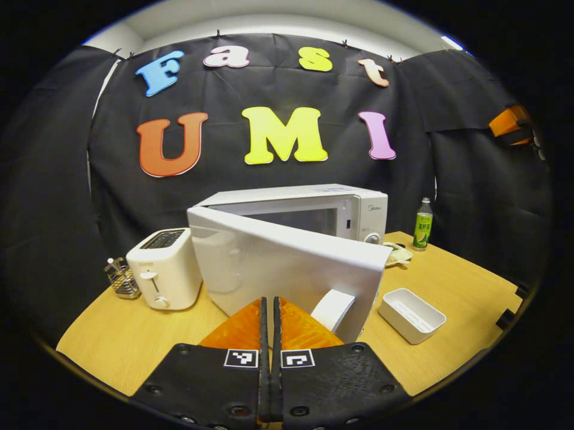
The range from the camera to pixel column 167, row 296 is 31.8 cm.
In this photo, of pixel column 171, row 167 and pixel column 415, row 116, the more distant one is pixel column 415, row 116.
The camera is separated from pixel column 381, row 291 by 39.4 cm.
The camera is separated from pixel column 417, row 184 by 92.0 cm.
